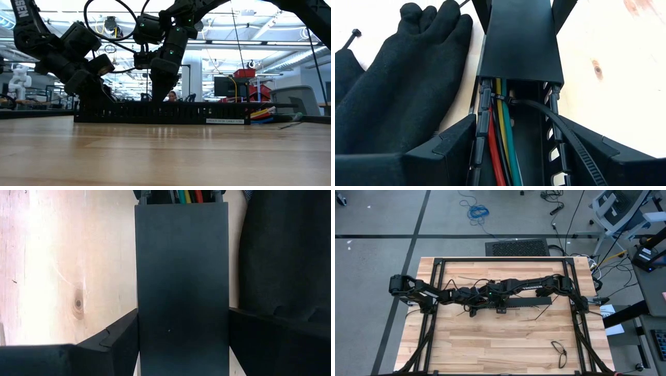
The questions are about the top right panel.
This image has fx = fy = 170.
From the hand's current position, the loose black strip at column 570, row 133 is to the right.
From where the picture was taken, the flat cover at column 520, row 41 is about 11.5 cm away.
Aligning the fingers with the flat cover at column 520, row 41, as seen in the wrist camera, takes a vertical move of 5.0 cm up.
